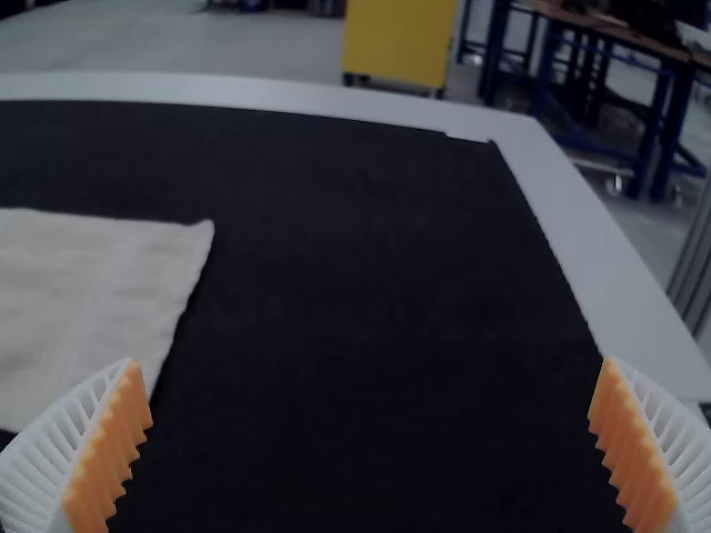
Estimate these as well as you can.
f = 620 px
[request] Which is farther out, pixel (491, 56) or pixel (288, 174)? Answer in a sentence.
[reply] Of pixel (491, 56) and pixel (288, 174), the camera is farther from pixel (491, 56).
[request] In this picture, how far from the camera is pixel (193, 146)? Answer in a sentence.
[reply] Pixel (193, 146) lies at roughly 71.6 cm from the camera.
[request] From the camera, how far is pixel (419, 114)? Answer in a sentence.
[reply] Pixel (419, 114) appears at a camera distance of 96.7 cm.
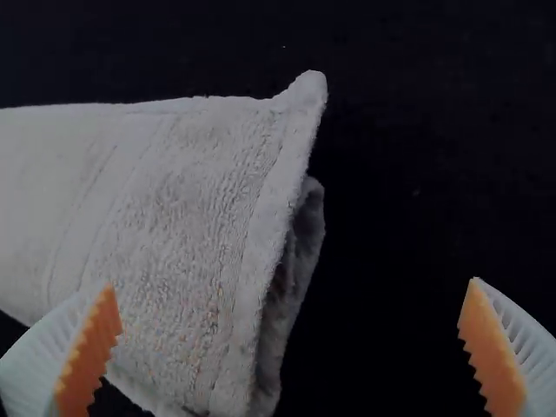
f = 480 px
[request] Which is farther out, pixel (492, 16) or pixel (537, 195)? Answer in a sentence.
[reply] Of pixel (492, 16) and pixel (537, 195), the camera is farther from pixel (492, 16).
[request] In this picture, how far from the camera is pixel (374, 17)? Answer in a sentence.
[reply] Pixel (374, 17) lies at roughly 18.2 cm from the camera.
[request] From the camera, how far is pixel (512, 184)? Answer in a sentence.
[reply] Pixel (512, 184) appears at a camera distance of 13.8 cm.
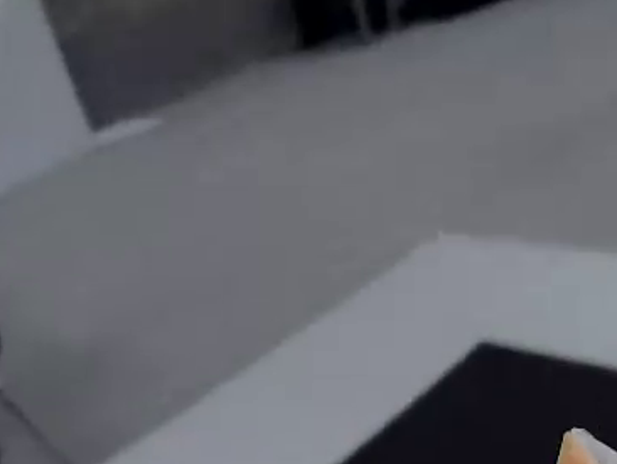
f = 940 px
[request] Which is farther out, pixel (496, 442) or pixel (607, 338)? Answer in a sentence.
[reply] Of pixel (496, 442) and pixel (607, 338), the camera is farther from pixel (607, 338).
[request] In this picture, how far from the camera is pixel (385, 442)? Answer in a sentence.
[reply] Pixel (385, 442) lies at roughly 82.3 cm from the camera.
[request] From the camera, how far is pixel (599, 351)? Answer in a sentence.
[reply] Pixel (599, 351) appears at a camera distance of 88.5 cm.
